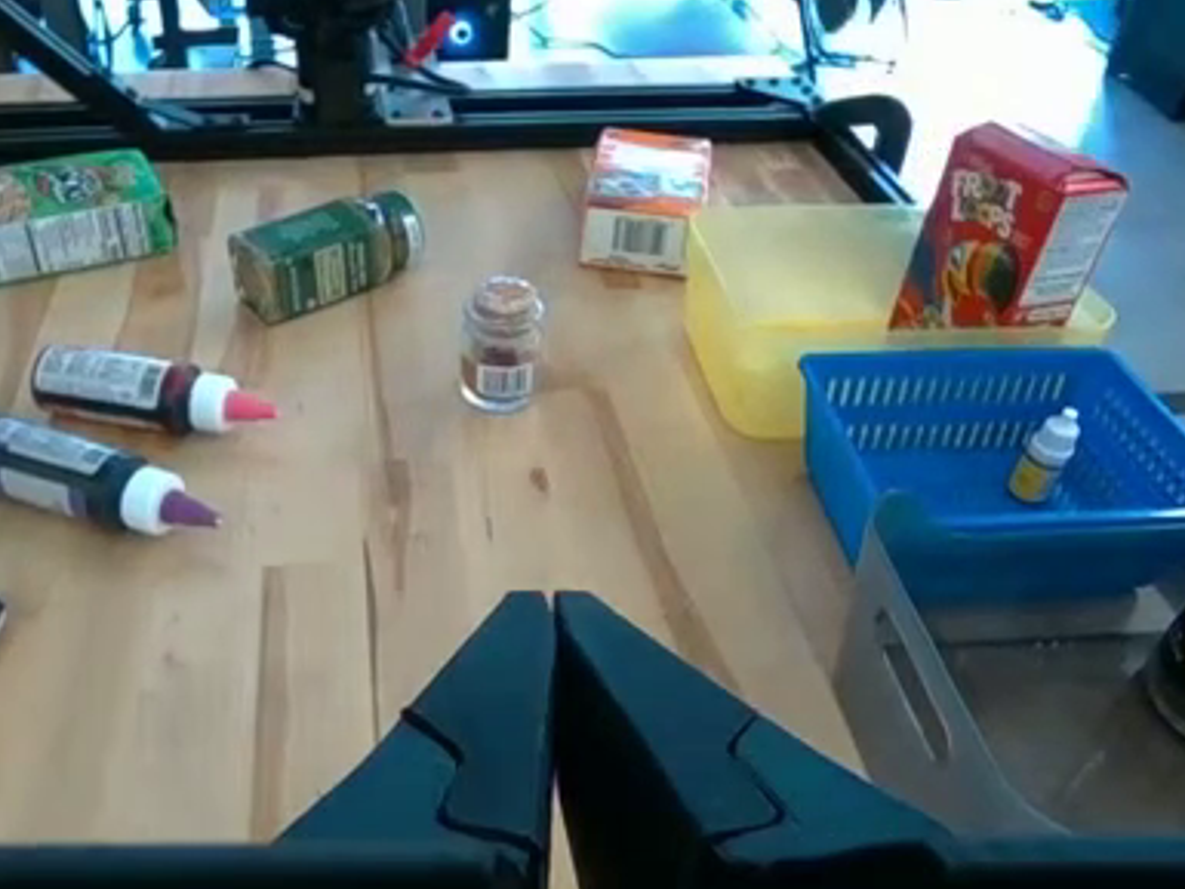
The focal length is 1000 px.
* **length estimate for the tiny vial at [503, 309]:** 66 millimeters.
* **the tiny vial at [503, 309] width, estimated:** 38 millimeters.
